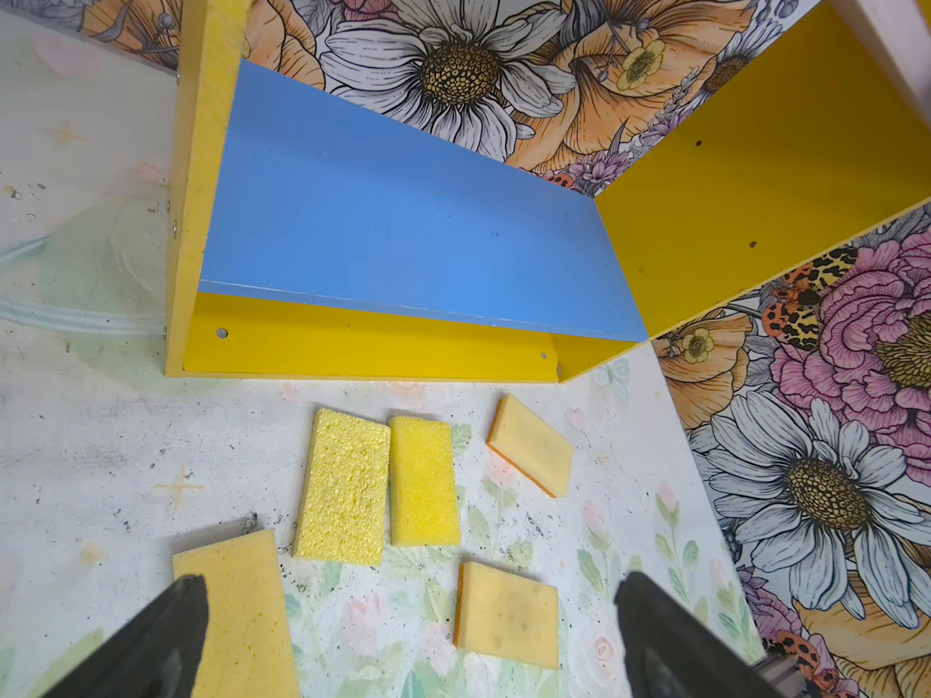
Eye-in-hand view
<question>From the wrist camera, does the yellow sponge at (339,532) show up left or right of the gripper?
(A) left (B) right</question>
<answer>A</answer>
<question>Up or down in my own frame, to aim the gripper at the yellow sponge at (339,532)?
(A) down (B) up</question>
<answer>A</answer>
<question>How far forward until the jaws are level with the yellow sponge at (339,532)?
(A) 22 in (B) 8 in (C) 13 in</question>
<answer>B</answer>
